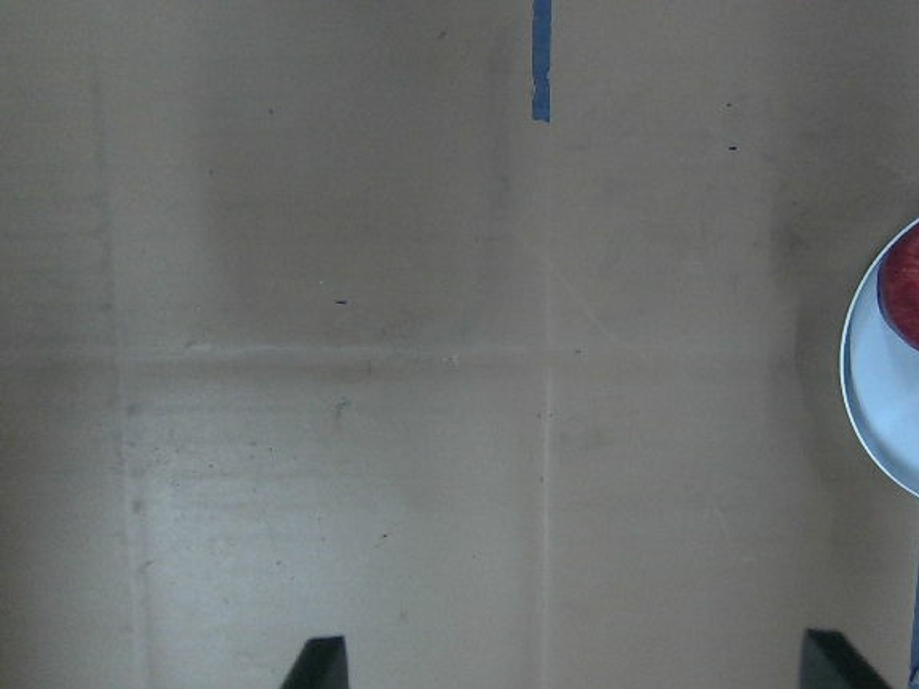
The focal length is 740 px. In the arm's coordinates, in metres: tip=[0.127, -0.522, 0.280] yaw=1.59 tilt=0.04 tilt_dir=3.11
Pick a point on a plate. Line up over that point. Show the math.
Plate: at (892, 382)
Where the gripper would land: (538, 455)
Error right in the picture: about 0.203 m
Error up in the picture: about 0.038 m
Picture right, in the arm's axes = (cos(yaw), sin(yaw)) = (cos(1.59), sin(1.59)) = (-0.019, 1.000)
Picture up, in the arm's axes = (-sin(yaw), cos(yaw)) = (-1.000, -0.019)
Move = error right * picture right + error up * picture up = 0.203 * (-0.019, 1.000) + 0.038 * (-1.000, -0.019) = (-0.042, 0.202) m
Goal = tip + move = (0.127, -0.522) + (-0.042, 0.202) = (0.085, -0.320) m
Length of the move = sqrt((-0.042)^2 + 0.202^2) = 0.206 m
Lined up before the move (within 0.02 m)? 0.206 >= 0.02, so no
